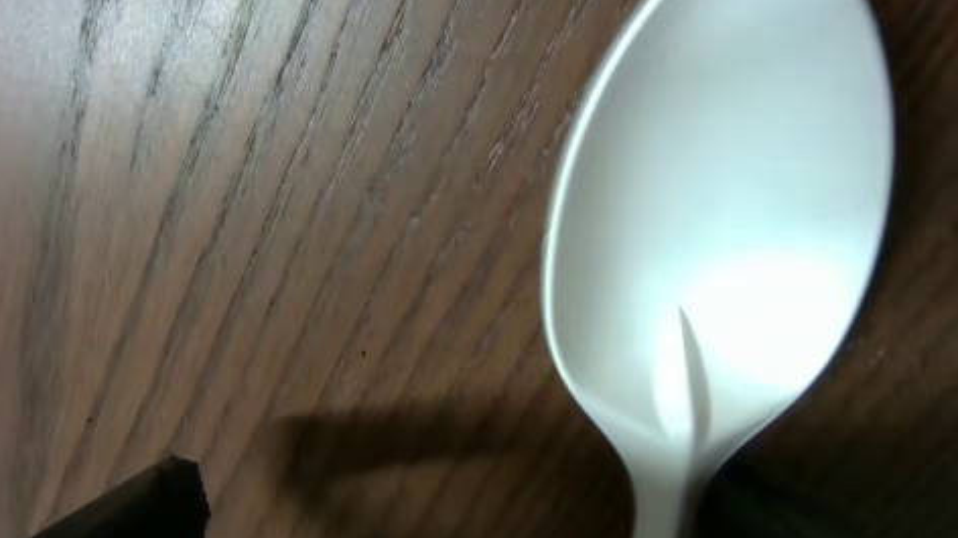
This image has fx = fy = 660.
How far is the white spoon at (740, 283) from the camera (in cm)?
8.3
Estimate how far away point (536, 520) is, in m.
0.10
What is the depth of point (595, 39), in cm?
8.1
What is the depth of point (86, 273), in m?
0.10
